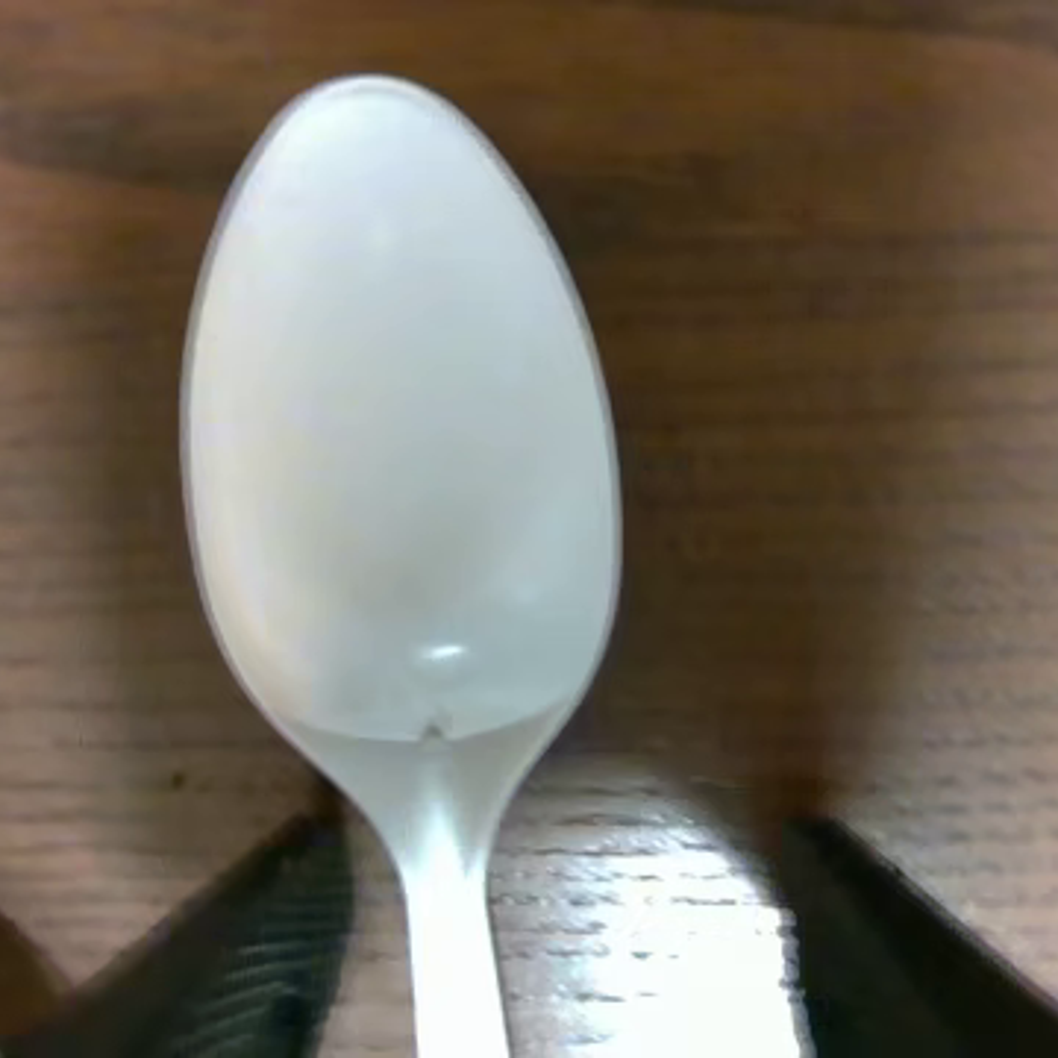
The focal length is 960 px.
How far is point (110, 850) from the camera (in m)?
0.10
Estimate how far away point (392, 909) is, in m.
0.10
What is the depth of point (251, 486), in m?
0.09
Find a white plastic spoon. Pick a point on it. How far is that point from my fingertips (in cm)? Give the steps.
Where the fingertips would meet: at (544, 869), depth ≈ 9.5 cm
White plastic spoon: at (401, 459), depth ≈ 8.4 cm
Forward = object depth - fingertip depth = 8.4 - 9.5 = -1.1 cm
Right of the fingertips ≈ -1.3 cm
Down from the fingertips ≈ -4.0 cm
Distance = √(forward² + right² + down²) = √((-1.1)² + (-1.3)² + (-4.0)²) = 4.3 cm
